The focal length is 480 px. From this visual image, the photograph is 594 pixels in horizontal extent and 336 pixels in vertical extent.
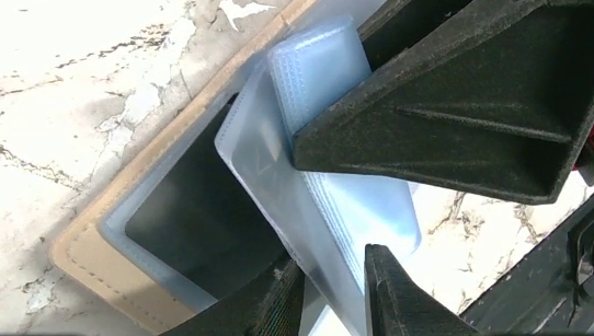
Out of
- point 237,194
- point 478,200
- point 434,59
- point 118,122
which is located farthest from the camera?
point 478,200

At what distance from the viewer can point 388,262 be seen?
12.0 cm

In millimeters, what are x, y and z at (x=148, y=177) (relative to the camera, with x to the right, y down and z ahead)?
(-43, 3, 146)

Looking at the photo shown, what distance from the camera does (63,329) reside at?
5.30 inches

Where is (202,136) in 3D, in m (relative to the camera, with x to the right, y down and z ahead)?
(-0.029, -0.010, 0.155)

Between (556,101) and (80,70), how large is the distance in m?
0.12

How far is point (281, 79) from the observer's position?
13.5 cm

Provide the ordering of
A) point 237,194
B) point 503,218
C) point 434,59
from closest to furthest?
point 434,59 → point 237,194 → point 503,218

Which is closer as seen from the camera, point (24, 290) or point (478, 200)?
point (24, 290)

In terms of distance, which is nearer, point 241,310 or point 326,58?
point 241,310

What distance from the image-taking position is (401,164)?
14.2 centimetres

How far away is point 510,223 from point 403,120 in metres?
0.20

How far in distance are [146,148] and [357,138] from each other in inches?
2.42

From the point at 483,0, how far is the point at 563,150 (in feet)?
0.15

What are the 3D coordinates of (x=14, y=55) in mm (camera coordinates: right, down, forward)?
(-67, -27, 124)

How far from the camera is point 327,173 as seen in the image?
0.15 meters

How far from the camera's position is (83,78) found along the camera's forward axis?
133 mm

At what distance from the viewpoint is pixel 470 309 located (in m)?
0.27

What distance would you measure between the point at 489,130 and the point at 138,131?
0.10 m

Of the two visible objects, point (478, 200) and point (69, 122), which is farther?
point (478, 200)

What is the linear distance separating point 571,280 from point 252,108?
1.153 feet

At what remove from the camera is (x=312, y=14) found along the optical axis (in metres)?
0.18

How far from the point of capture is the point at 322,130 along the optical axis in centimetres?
13.6
